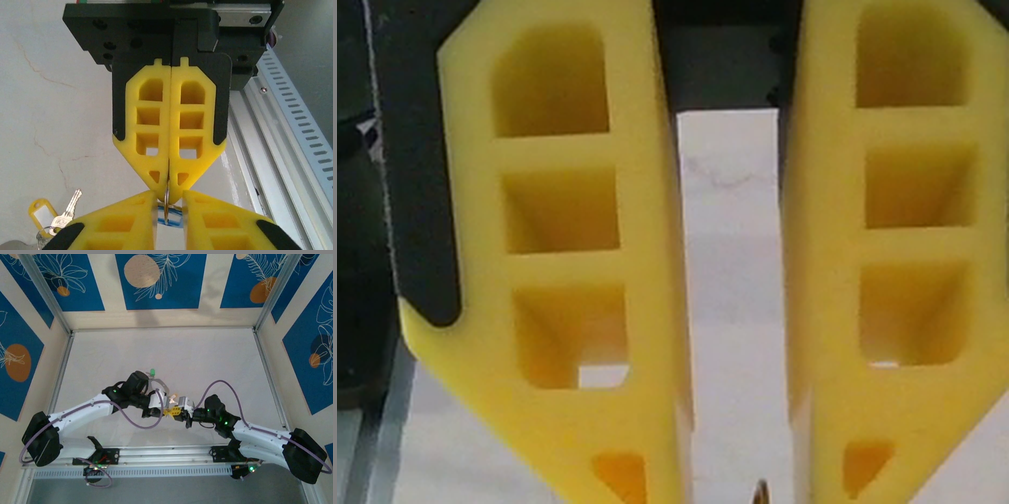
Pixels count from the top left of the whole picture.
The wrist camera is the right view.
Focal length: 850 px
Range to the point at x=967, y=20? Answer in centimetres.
8.2 cm
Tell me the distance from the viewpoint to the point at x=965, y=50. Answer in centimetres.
8.2 cm
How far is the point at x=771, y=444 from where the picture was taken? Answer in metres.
0.310 m
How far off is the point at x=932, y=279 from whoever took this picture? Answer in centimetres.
8.4 cm
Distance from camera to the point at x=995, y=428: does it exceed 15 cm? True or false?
True
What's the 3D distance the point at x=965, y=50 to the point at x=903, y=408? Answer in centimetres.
3.5 cm
